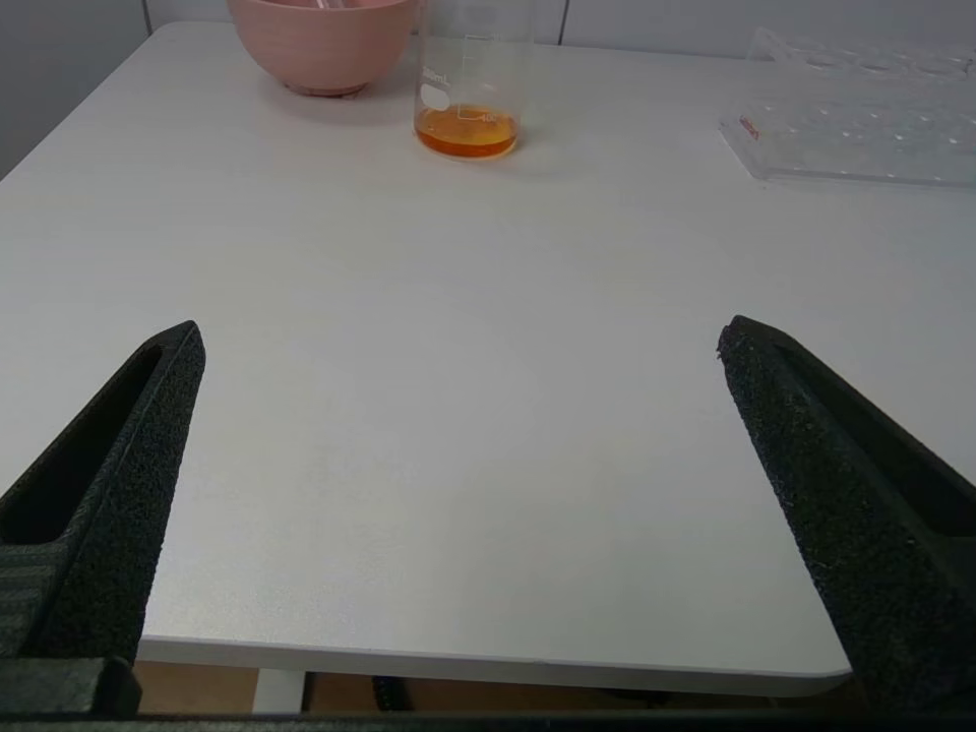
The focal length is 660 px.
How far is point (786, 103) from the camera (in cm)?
48.2
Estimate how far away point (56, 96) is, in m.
0.70
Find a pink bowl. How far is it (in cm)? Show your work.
Location: (326, 49)
Edges: (245, 48), (404, 48)
Apparent size = 404 - 245 = 159 px
Actual size ≈ 11.7 cm
Distance from the camera = focal length · actual size / apparent size = 660 · 11.7 / 159 = 48.6 cm
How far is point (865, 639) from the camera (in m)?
0.08
